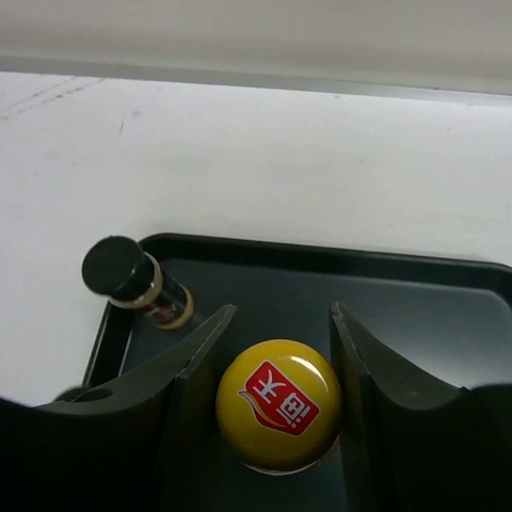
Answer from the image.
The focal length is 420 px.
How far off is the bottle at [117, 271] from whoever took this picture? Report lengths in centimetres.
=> 26.0 cm
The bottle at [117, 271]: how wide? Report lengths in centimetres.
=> 3.7 cm
